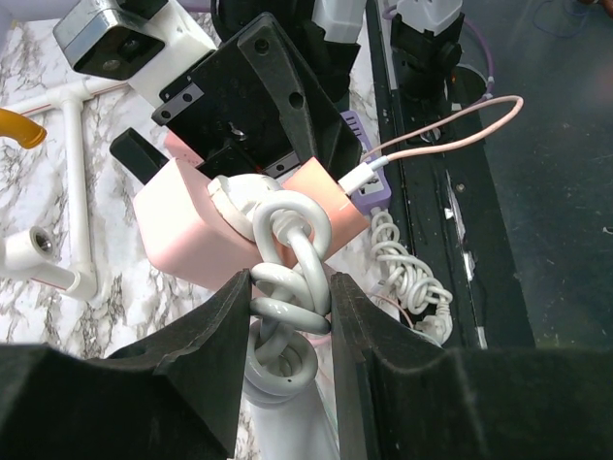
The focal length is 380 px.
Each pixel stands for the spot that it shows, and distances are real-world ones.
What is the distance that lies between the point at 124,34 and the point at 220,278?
0.141 meters

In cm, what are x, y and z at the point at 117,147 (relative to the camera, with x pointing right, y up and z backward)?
(-12.0, 5.3, -24.1)

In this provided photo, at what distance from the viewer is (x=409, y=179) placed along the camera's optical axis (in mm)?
548

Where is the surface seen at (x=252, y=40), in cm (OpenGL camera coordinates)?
(-2.8, 10.0, -20.1)

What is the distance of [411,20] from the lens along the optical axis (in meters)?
0.468

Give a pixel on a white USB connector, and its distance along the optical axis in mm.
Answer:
(362, 178), 178 mm

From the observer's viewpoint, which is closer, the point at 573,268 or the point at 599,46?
the point at 573,268

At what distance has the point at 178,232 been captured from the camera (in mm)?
137

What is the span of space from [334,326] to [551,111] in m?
0.610

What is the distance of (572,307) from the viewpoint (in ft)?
1.480

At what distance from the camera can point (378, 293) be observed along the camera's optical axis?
1.584 ft

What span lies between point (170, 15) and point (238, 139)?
0.082m

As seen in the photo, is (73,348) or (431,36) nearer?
(431,36)

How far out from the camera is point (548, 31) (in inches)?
24.92

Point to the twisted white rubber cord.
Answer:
(294,246)

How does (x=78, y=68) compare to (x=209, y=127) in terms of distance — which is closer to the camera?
(x=78, y=68)

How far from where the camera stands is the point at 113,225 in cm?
56.3

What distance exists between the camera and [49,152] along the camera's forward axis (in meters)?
0.634

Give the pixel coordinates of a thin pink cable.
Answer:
(456, 146)

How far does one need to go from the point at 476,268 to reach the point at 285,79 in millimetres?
382
